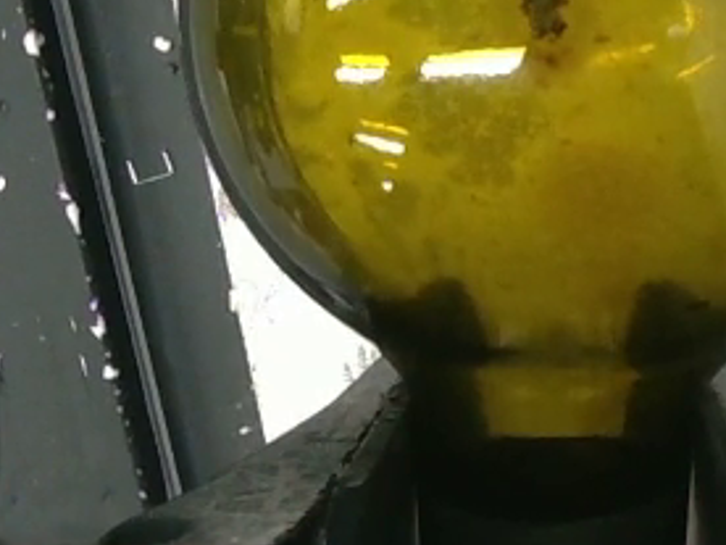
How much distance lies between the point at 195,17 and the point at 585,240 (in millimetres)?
41

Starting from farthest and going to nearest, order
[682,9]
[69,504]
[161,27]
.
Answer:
[69,504] → [161,27] → [682,9]

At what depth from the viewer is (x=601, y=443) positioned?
3.89 inches

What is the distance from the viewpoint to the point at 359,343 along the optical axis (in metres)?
0.312

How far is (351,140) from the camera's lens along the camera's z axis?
0.085 metres

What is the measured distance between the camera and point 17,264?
13.15 inches

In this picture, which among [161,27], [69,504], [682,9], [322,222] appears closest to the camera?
[682,9]

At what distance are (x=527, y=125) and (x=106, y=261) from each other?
0.269m

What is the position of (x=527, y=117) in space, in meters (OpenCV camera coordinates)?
(0.012, -0.012, 0.077)

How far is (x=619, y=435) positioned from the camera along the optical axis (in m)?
0.098

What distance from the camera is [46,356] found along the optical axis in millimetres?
341

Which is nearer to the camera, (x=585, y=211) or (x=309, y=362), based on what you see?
(x=585, y=211)

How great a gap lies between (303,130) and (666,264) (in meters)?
0.032

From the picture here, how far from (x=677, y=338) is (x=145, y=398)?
27.3cm

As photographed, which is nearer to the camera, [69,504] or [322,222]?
[322,222]

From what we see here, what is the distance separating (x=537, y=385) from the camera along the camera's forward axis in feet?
0.310

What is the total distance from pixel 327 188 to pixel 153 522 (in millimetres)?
29

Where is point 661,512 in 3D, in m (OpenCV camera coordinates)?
(0.031, 0.025, 0.106)

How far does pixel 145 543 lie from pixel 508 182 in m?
0.037

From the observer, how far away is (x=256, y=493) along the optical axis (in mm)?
89

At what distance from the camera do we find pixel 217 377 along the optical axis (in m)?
0.334

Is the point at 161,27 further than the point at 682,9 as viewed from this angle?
Yes

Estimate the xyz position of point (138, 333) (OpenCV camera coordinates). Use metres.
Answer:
(-0.068, 0.018, 0.339)
